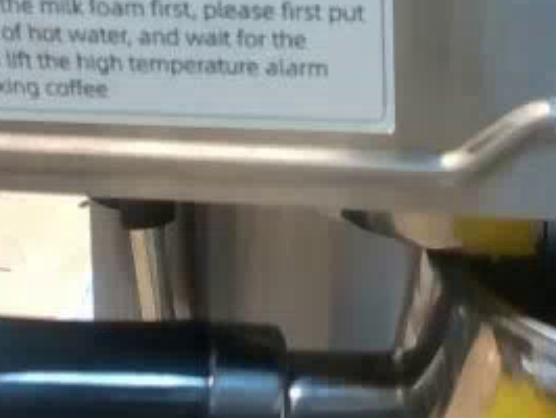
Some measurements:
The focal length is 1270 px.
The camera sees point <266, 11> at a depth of 15cm.
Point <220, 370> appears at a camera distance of 20cm.
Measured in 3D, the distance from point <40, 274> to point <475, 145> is 44cm.
